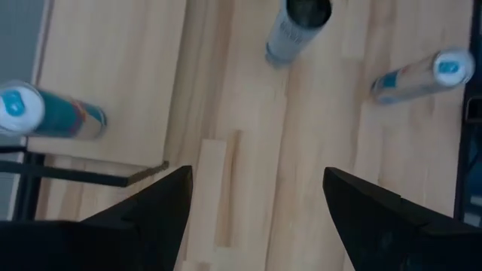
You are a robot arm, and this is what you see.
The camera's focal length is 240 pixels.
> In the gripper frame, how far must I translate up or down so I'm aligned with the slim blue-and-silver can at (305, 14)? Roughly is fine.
Aligning the fingers with the slim blue-and-silver can at (305, 14), as seen in the wrist camera, takes a vertical move of 94 millimetres up.
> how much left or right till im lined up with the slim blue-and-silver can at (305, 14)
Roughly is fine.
The lateral offset of the slim blue-and-silver can at (305, 14) from the gripper fingertips is 61 millimetres to the right.
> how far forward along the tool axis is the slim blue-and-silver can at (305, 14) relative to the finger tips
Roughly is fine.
The gripper's remaining advance to be level with the slim blue-and-silver can at (305, 14) is 214 millimetres.
